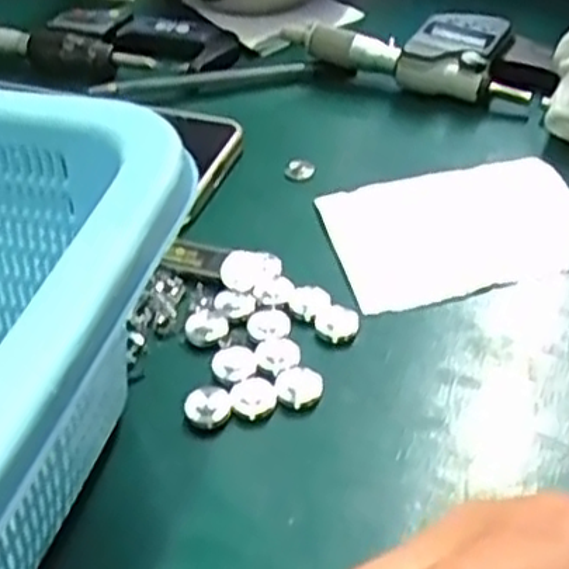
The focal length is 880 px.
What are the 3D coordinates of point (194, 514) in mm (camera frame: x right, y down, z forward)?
(-28, 71, 274)

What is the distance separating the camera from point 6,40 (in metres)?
0.500

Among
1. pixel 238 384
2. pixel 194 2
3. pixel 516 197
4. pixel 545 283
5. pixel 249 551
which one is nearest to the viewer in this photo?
pixel 249 551

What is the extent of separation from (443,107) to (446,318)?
0.508ft

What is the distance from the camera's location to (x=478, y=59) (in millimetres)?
426

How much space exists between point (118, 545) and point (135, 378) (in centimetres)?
6.7

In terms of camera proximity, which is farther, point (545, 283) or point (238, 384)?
point (545, 283)

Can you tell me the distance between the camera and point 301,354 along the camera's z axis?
31.7 cm

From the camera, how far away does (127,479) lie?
28.4 cm

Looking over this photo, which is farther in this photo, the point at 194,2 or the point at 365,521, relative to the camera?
the point at 194,2

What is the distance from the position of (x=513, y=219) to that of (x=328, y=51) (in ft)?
0.501

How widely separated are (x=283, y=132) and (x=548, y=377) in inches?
7.75

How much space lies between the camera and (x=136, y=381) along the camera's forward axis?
0.316 m

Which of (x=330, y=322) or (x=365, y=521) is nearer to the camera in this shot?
(x=365, y=521)

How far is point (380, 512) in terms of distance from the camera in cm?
26.9

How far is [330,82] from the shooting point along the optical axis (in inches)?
18.46

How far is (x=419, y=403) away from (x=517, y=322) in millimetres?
55

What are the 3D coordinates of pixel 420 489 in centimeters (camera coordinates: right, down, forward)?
(4.2, 6.3, 27.4)

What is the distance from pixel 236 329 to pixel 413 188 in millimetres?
110

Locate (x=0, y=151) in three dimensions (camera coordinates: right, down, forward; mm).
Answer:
(-88, -41, 269)

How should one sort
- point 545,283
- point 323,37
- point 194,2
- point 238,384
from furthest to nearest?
point 194,2 > point 323,37 > point 545,283 > point 238,384

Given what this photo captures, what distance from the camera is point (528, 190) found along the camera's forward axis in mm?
376

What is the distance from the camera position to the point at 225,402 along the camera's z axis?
301mm
